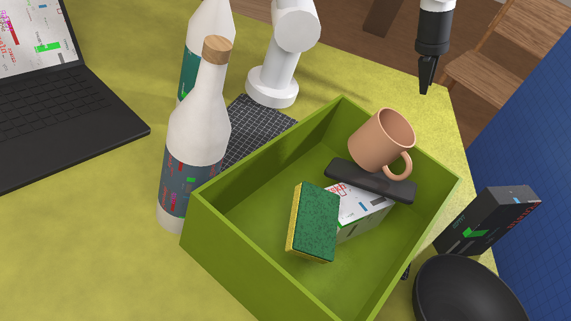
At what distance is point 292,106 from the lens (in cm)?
91.7

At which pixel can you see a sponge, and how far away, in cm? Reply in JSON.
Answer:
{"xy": [313, 223], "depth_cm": 58.8}

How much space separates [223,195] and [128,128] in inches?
9.21

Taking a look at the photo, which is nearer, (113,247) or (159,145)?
(113,247)

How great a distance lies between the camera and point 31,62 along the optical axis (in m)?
0.724

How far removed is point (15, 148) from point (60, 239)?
6.62 inches

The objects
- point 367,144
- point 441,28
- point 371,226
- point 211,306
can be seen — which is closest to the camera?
point 211,306

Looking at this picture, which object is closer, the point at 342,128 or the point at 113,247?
the point at 113,247

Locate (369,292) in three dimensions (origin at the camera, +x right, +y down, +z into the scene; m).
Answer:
(0.128, 0.200, 0.641)

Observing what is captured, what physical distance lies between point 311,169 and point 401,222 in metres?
0.190

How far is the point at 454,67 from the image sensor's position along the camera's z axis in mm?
2074

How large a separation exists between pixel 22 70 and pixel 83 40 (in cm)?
17.3

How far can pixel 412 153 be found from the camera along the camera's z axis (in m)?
0.742

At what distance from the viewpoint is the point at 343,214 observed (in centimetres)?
64.0

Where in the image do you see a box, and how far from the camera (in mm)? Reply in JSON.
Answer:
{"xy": [486, 220], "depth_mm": 658}

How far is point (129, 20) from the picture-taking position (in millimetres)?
958

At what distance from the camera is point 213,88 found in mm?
462

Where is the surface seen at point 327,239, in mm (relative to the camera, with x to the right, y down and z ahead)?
(59, 111, 591)

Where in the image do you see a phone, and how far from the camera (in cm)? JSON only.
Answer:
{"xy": [371, 181], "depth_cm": 68.3}

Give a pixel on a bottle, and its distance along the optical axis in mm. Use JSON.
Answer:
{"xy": [195, 136], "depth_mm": 486}

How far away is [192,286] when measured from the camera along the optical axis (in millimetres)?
568
